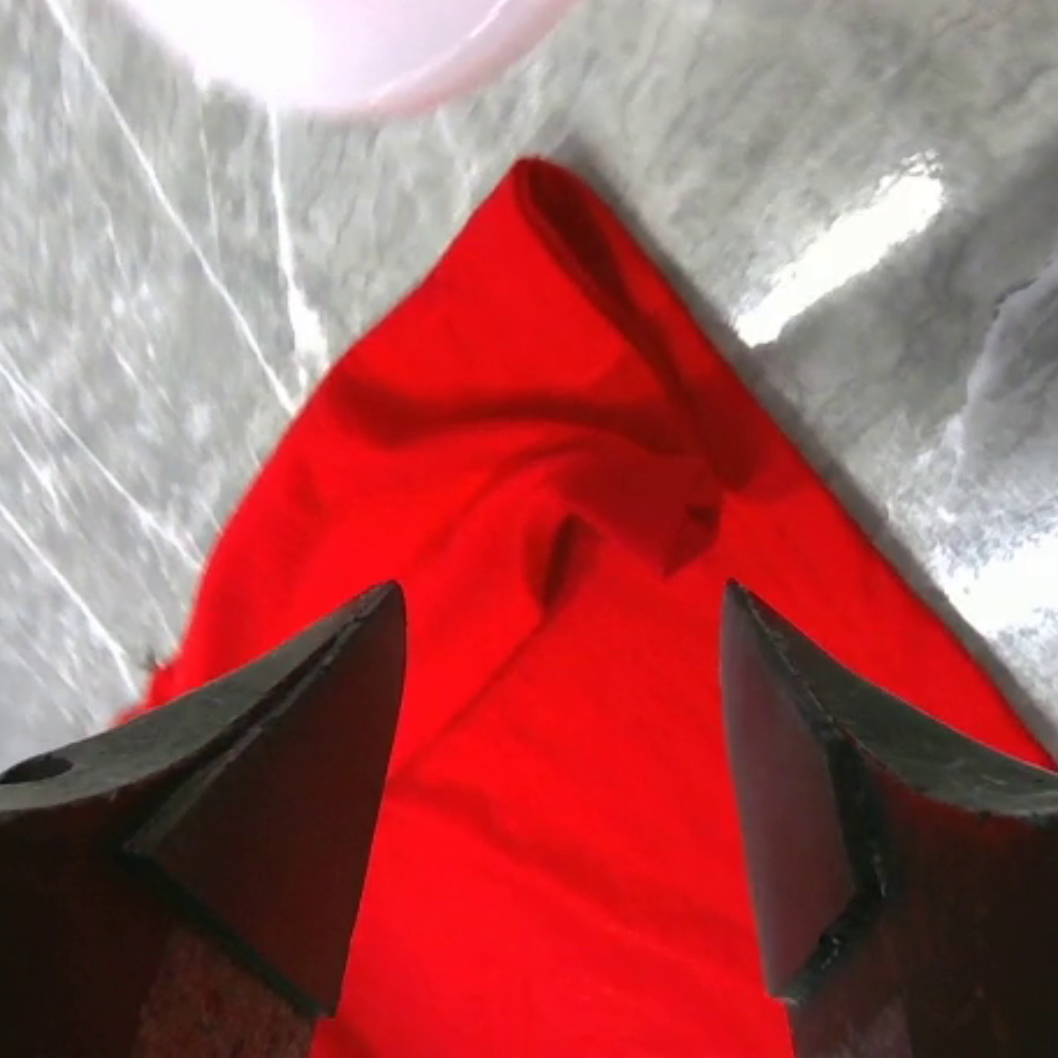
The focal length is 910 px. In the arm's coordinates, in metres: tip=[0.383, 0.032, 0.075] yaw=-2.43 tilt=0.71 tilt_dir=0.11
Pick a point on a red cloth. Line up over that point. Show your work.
Red cloth: pixel (539, 546)
Where the gripper would land: (731, 476)
Error right in the image ≈ -0.045 m
Error up in the image ≈ -0.027 m
Image right, in the arm's axes = (cos(yaw), sin(yaw)) = (cos(-2.43), sin(-2.43)) = (-0.757, -0.653)
Image up, in the arm's axes = (-sin(yaw), cos(yaw)) = (0.653, -0.757)
Move = error right × image right + error up × image up = -0.045 × (-0.757, -0.653) + (-0.027) × (0.653, -0.757) = (0.016, 0.050) m
New position = tip + move = (0.383, 0.032) + (0.016, 0.050) = (0.399, 0.082) m
Distance to move = √(0.016² + 0.050²) = 0.052 m
Lined up before the move (within 0.02 m)? 0.052 ≥ 0.02, so no
